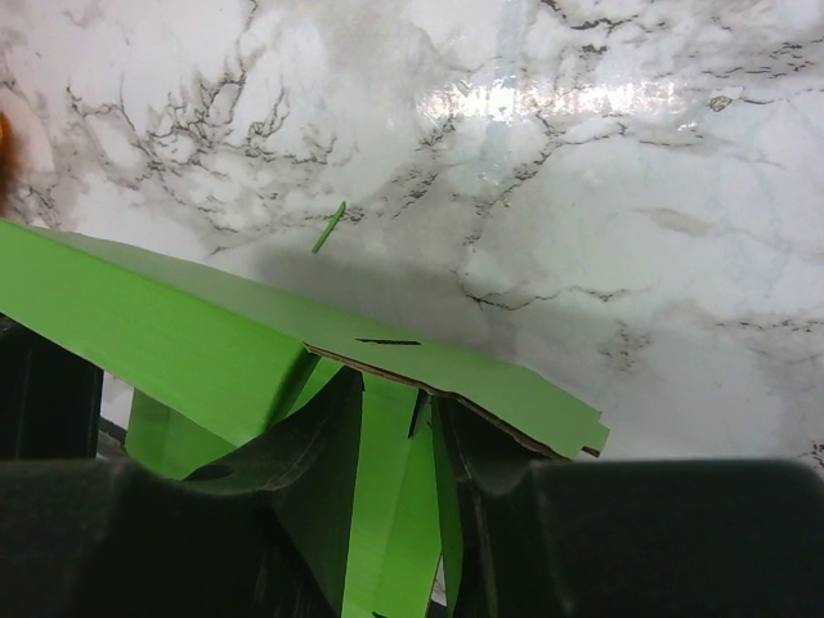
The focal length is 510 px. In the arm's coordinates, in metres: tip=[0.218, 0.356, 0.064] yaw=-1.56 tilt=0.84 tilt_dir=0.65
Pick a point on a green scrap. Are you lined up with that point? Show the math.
Green scrap: at (328, 228)
Spot straight below the gripper: (469, 339)
Error right in the picture: about -0.064 m
Error up in the picture: about 0.039 m
Picture right, in the arm's axes = (cos(yaw), sin(yaw)) = (cos(-1.56), sin(-1.56)) = (0.011, -1.000)
Picture up, in the arm's axes = (-sin(yaw), cos(yaw)) = (1.000, 0.011)
Move = error right * picture right + error up * picture up = -0.064 * (0.011, -1.000) + 0.039 * (1.000, 0.011) = (0.038, 0.064) m
Target = tip + move = (0.218, 0.356) + (0.038, 0.064) = (0.256, 0.420) m
Length of the move = sqrt(0.038^2 + 0.064^2) = 0.074 m
Lined up (within 0.02 m)? 0.074 >= 0.02, so no
